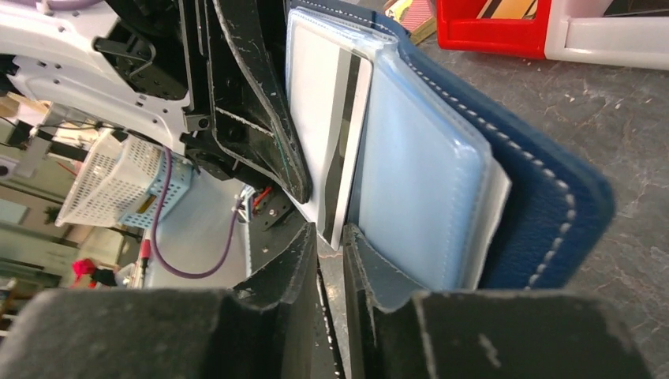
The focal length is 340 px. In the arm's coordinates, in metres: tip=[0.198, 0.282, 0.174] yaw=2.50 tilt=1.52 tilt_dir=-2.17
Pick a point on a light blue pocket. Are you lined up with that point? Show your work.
Light blue pocket: pixel (418, 181)
Spot straight below the gripper: (333, 231)
Offset right in the picture ≈ 0.055 m
Offset up in the picture ≈ -0.014 m (as if seen from straight overhead; perspective puts the point's pixel above the landing spot)
Picture right, in the arm's axes = (cos(yaw), sin(yaw)) = (cos(2.50), sin(2.50)) = (-0.801, 0.598)
Picture up, in the arm's axes = (-sin(yaw), cos(yaw)) = (-0.598, -0.801)
Move = offset right × picture right + offset up × picture up = 0.055 × (-0.801, 0.598) + (-0.014) × (-0.598, -0.801) = (-0.036, 0.044) m
Goal = tip + move = (0.198, 0.282) + (-0.036, 0.044) = (0.162, 0.326) m
Length of the move = √((-0.036)² + 0.044²) = 0.057 m
Lined up (within 0.02 m)? 0.057 ≥ 0.02, so no
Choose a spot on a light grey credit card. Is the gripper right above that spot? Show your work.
Light grey credit card: pixel (325, 118)
Spot straight below the gripper: (333, 231)
Offset right in the picture ≈ 0.023 m (as if seen from straight overhead; perspective puts the point's pixel left of the landing spot)
Offset up in the picture ≈ 0.031 m
Picture right, in the arm's axes = (cos(yaw), sin(yaw)) = (cos(2.50), sin(2.50)) = (-0.801, 0.598)
Picture up, in the arm's axes = (-sin(yaw), cos(yaw)) = (-0.598, -0.801)
Move = offset right × picture right + offset up × picture up = 0.023 × (-0.801, 0.598) + 0.031 × (-0.598, -0.801) = (-0.037, -0.011) m
Goal = tip + move = (0.198, 0.282) + (-0.037, -0.011) = (0.161, 0.271) m
Length of the move = √((-0.037)² + (-0.011)²) = 0.039 m
Lined up (within 0.02 m)? 0.039 ≥ 0.02, so no
